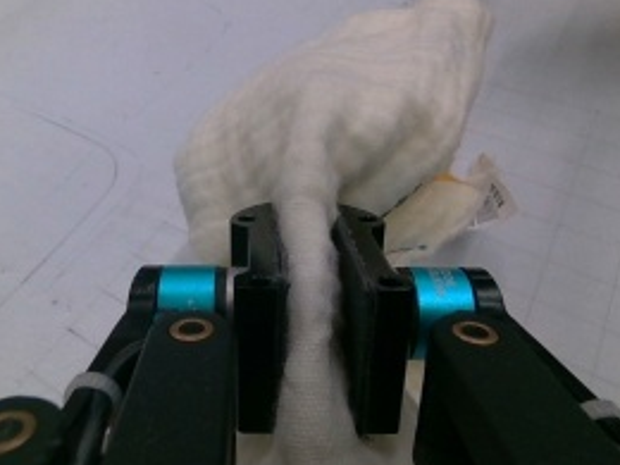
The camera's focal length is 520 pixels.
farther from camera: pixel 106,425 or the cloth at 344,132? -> The cloth at 344,132
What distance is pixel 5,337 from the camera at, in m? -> Roughly 0.183 m
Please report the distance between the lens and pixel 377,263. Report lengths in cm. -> Roughly 8.8 cm
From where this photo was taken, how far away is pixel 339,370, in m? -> Roughly 0.090 m
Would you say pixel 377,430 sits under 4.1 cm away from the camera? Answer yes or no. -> No
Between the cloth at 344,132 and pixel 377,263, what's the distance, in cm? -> Roughly 4.8 cm
